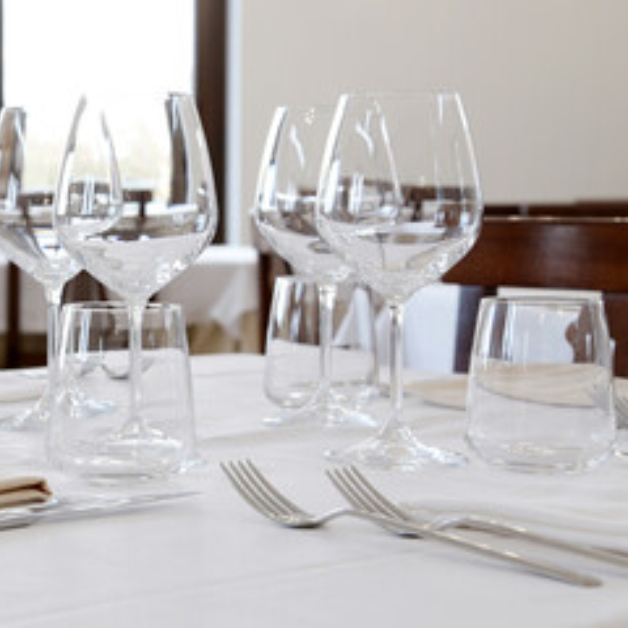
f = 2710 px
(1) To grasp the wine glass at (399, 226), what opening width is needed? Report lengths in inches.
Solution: 3.8 inches.
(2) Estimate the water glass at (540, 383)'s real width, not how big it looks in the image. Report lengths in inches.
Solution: 3.2 inches.
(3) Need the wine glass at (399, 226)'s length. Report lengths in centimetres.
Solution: 22.0 centimetres.
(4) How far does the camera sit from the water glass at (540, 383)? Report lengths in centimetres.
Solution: 151.5 centimetres.
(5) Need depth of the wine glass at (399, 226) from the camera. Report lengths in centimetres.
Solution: 159.2 centimetres.
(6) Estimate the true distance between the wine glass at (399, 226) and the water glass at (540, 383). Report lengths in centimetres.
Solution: 13.7 centimetres.
